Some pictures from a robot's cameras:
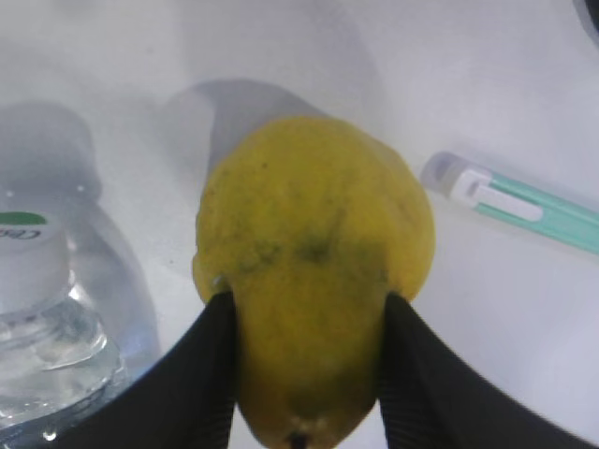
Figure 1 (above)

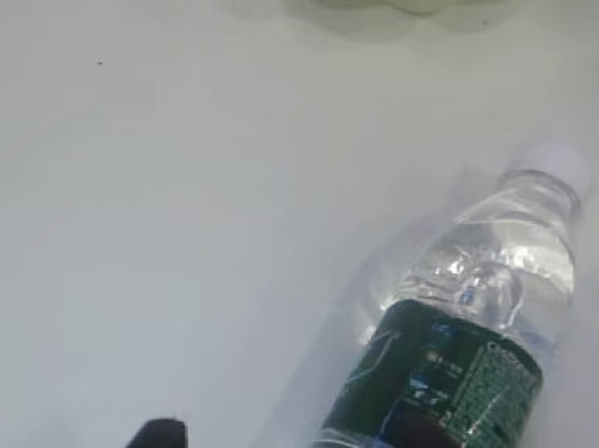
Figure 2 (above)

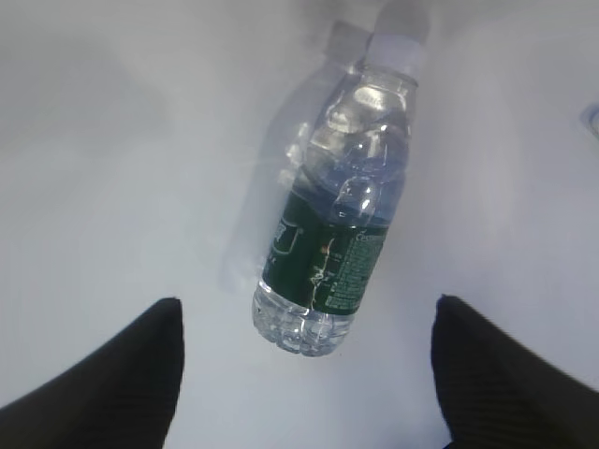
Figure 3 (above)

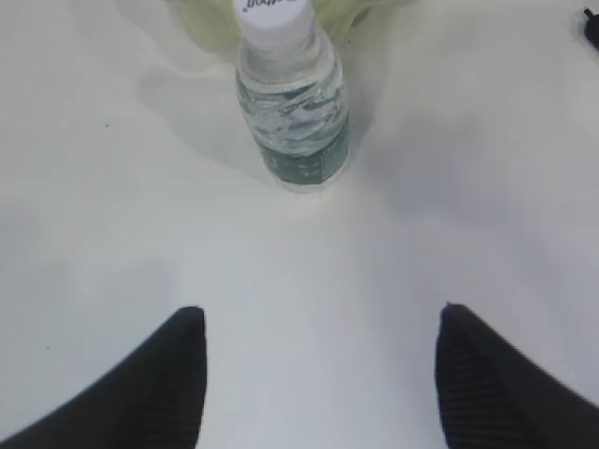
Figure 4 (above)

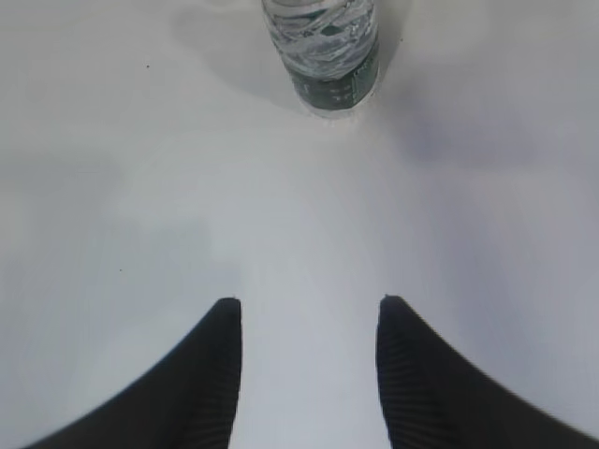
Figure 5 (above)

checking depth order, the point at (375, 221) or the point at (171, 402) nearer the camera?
The point at (171, 402)
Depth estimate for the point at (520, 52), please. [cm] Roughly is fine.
About 32 cm
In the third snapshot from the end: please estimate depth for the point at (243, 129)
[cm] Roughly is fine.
About 28 cm
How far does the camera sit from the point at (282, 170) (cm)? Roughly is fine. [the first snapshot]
About 11 cm
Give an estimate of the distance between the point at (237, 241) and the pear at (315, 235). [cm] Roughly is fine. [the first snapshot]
About 2 cm
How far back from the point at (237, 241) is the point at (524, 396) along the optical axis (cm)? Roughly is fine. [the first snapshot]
About 12 cm
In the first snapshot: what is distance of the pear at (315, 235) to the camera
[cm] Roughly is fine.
About 10 cm
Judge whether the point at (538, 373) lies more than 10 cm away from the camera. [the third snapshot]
No
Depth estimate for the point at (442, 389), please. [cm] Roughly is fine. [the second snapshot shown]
About 25 cm
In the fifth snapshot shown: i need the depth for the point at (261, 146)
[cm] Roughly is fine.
About 35 cm
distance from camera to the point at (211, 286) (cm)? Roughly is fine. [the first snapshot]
About 12 cm
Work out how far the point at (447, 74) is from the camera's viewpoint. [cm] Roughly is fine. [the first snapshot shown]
About 15 cm
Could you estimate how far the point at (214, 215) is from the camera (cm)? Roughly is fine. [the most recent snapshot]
About 35 cm
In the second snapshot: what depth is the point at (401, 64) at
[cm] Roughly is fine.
About 41 cm
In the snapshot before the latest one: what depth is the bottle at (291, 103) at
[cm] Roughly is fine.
About 25 cm
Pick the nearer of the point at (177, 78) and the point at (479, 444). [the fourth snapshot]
The point at (479, 444)
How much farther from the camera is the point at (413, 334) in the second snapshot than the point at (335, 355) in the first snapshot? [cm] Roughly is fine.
18 cm
